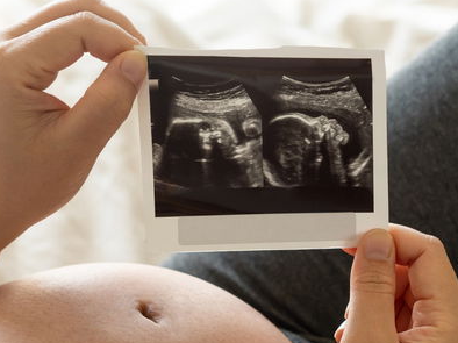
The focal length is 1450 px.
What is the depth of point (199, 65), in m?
0.607
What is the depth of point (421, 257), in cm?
62.4
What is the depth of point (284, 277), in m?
0.725
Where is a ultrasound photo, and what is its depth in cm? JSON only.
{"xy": [260, 135], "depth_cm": 61.9}
